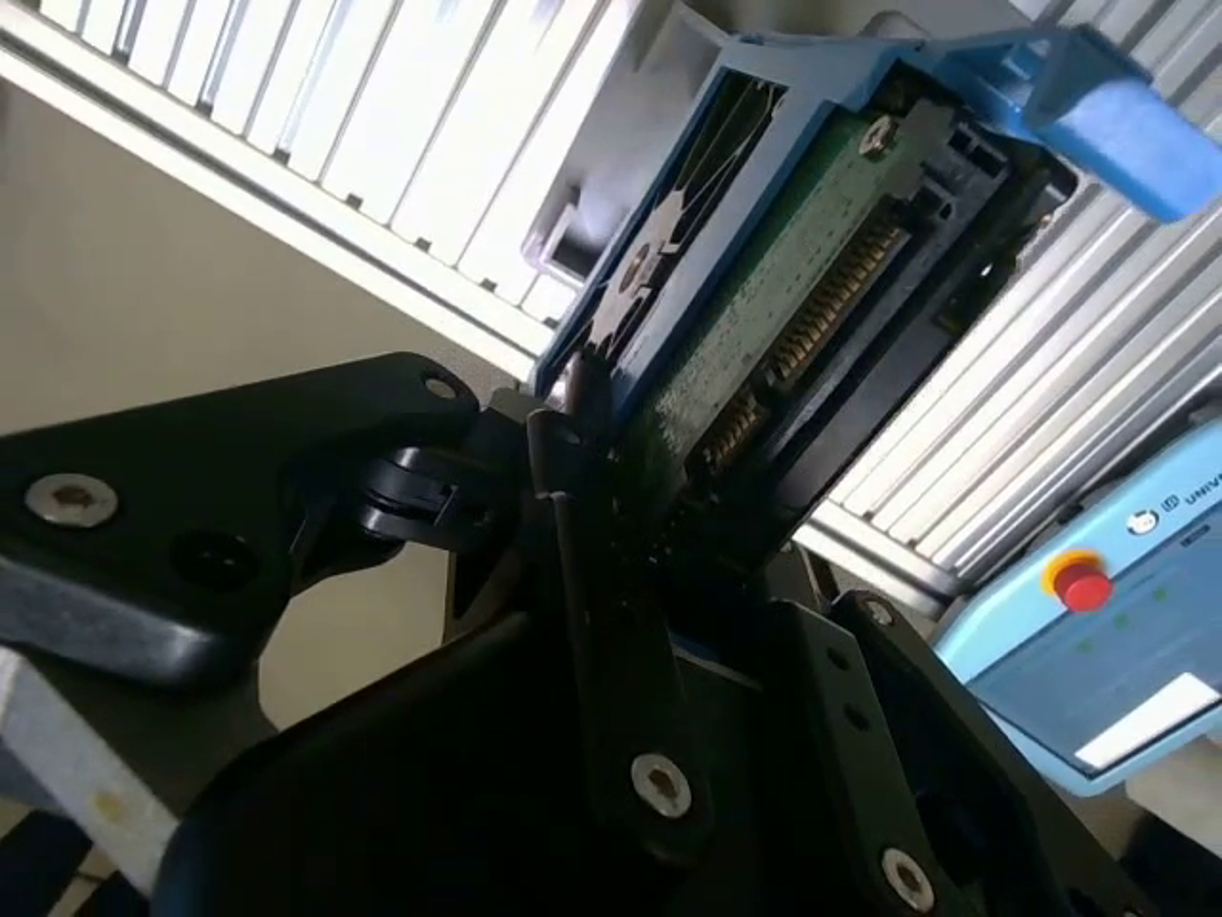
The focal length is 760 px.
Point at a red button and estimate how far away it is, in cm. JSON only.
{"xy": [1083, 587], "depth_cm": 43.7}
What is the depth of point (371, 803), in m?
0.06
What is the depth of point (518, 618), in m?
0.09
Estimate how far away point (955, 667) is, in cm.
49.3
